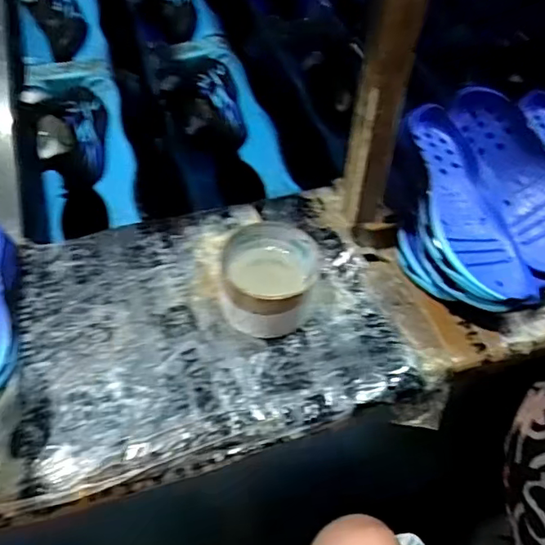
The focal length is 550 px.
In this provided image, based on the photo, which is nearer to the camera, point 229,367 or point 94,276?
point 229,367

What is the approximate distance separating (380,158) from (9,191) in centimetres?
36.5

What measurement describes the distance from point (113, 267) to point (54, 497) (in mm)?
194

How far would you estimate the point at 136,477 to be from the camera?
381 mm

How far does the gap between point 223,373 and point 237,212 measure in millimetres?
176

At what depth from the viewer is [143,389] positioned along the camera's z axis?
0.41m

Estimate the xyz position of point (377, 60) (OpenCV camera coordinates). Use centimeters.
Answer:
(6.8, -13.8, 35.9)

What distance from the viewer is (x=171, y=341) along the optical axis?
1.449 ft

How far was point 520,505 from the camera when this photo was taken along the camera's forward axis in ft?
1.52

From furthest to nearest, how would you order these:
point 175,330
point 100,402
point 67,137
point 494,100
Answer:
point 67,137
point 494,100
point 175,330
point 100,402

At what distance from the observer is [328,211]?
1.743 ft

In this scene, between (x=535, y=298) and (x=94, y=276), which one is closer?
(x=535, y=298)

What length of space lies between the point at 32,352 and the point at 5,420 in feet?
0.18

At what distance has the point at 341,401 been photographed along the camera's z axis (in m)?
0.41

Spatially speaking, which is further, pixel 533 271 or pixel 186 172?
pixel 186 172

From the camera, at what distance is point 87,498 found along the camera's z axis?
38.4cm

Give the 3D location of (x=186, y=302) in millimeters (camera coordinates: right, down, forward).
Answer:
(-72, 25, 464)

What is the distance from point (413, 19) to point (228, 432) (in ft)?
0.99

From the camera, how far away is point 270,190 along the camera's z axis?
24.82 inches

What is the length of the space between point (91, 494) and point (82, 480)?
0.02 metres

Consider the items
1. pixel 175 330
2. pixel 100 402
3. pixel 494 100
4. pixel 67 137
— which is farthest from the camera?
pixel 67 137

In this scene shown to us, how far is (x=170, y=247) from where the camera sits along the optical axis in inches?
19.77

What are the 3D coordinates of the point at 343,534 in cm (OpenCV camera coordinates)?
(7.1, 26.0, 54.6)
